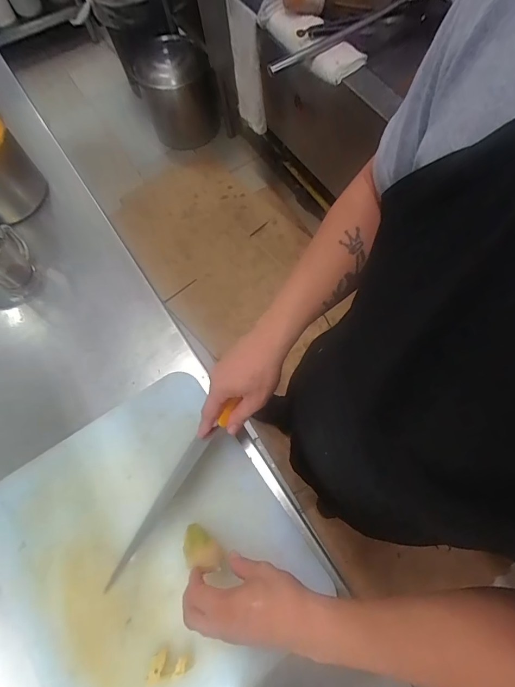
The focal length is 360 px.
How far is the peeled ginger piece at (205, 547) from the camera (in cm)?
44.6
